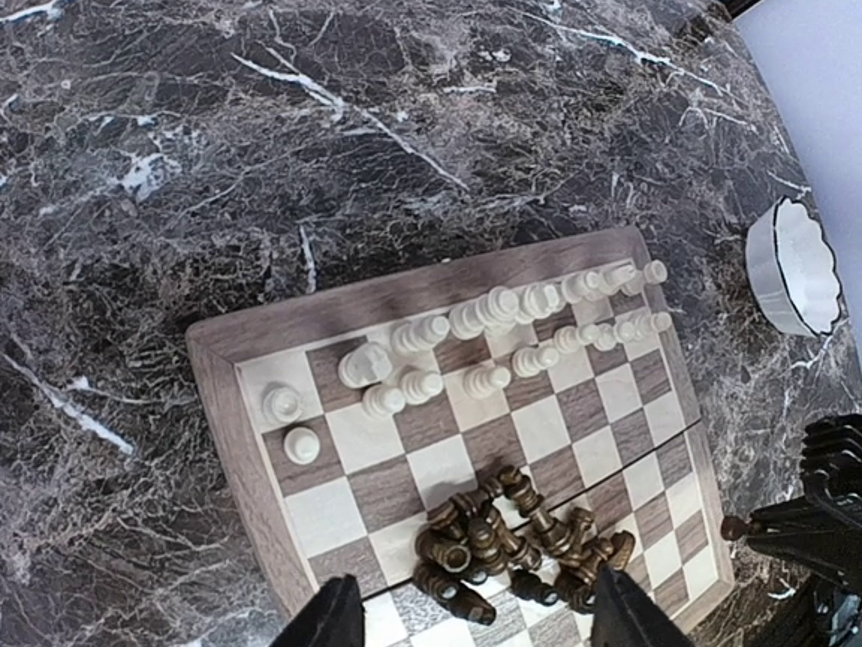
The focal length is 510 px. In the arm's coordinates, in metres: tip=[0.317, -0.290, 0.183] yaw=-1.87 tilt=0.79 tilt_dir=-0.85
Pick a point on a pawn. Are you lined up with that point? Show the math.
Pawn: pixel (383, 400)
Going straight down, the gripper lands at: (330, 514)
Error right in the picture ≈ 0.018 m
Error up in the picture ≈ 0.051 m
Picture right, in the arm's axes = (cos(yaw), sin(yaw)) = (cos(-1.87), sin(-1.87)) = (-0.295, -0.956)
Picture up, in the arm's axes = (-sin(yaw), cos(yaw)) = (0.956, -0.295)
Move = error right * picture right + error up * picture up = 0.018 * (-0.295, -0.956) + 0.051 * (0.956, -0.295) = (0.043, -0.032) m
New position = tip + move = (0.317, -0.290) + (0.043, -0.032) = (0.360, -0.322) m
Distance to move = sqrt(0.043^2 + (-0.032)^2) = 0.054 m
Lined up (within 0.02 m)? 0.054 >= 0.02, so no
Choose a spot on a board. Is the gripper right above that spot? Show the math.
Board: pixel (606, 421)
Going straight down, the gripper lands at: (330, 514)
Error right in the picture ≈ 0.159 m
Error up in the picture ≈ 0.043 m
Picture right, in the arm's axes = (cos(yaw), sin(yaw)) = (cos(-1.87), sin(-1.87)) = (-0.295, -0.956)
Picture up, in the arm's axes = (-sin(yaw), cos(yaw)) = (0.956, -0.295)
Move = error right * picture right + error up * picture up = 0.159 * (-0.295, -0.956) + 0.043 * (0.956, -0.295) = (-0.006, -0.165) m
New position = tip + move = (0.317, -0.290) + (-0.006, -0.165) = (0.311, -0.455) m
Distance to move = sqrt((-0.006)^2 + (-0.165)^2) = 0.165 m
Lined up (within 0.02 m)? 0.165 >= 0.02, so no
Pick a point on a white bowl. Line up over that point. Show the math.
White bowl: pixel (772, 261)
Going straight down, the gripper lands at: (330, 514)
Error right in the picture ≈ 0.360 m
Error up in the picture ≈ 0.174 m
Picture right, in the arm's axes = (cos(yaw), sin(yaw)) = (cos(-1.87), sin(-1.87)) = (-0.295, -0.956)
Picture up, in the arm's axes = (-sin(yaw), cos(yaw)) = (0.956, -0.295)
Move = error right * picture right + error up * picture up = 0.360 * (-0.295, -0.956) + 0.174 * (0.956, -0.295) = (0.060, -0.395) m
New position = tip + move = (0.317, -0.290) + (0.060, -0.395) = (0.377, -0.685) m
Distance to move = sqrt(0.060^2 + (-0.395)^2) = 0.400 m
Lined up before the move (within 0.02 m)? 0.400 >= 0.02, so no
